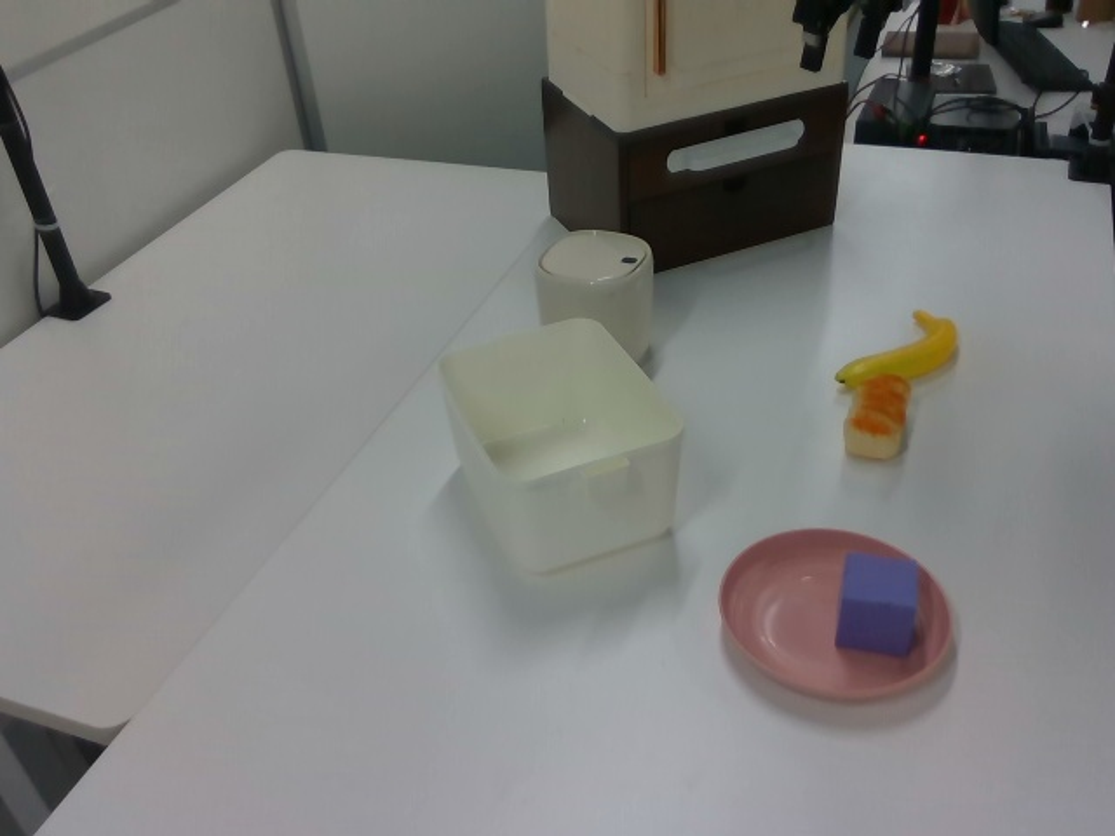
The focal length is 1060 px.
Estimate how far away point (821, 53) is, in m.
1.042
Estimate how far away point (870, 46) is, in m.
1.101
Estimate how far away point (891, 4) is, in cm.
108.7
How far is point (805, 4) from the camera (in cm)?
101.8
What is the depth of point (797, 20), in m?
1.021
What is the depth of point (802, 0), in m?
1.010
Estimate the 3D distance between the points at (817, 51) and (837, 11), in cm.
4.0
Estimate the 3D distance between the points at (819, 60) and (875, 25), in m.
0.094
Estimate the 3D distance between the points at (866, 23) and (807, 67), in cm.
10.2
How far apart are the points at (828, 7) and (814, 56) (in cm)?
4.6
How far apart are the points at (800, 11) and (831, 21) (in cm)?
3.4
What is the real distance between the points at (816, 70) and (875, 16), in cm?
10.2
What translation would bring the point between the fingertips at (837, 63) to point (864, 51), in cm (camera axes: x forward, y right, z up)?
2.0, 3.4, 1.9
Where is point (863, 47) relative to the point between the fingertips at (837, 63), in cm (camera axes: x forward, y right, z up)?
2.0, 3.2, 2.3
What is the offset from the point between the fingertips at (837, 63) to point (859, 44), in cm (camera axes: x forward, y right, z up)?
2.2, 2.9, 2.7
